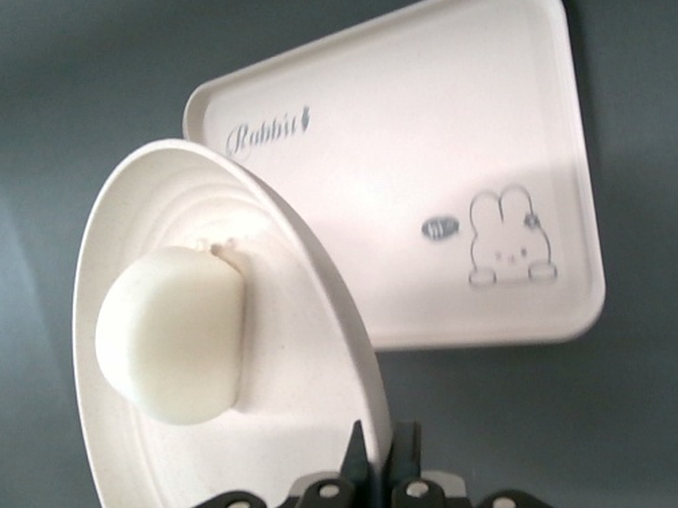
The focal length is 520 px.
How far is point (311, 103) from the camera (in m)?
0.383
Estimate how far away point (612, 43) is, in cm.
29.7
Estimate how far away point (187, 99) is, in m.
0.434
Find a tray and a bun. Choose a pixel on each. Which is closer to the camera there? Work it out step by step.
Tray: pixel (420, 180), depth ~ 36.0 cm
Bun: pixel (174, 334), depth ~ 18.1 cm
Compare the depths: 18.1 < 36.0
Closer: bun
